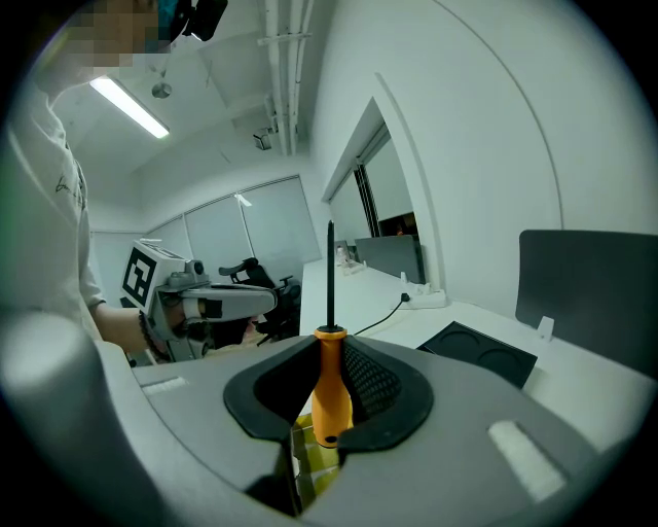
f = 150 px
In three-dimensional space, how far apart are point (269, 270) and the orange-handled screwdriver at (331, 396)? 2.82 m.
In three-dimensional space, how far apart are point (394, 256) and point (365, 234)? 0.87 m.
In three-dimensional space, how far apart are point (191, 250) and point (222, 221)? 0.85 m.
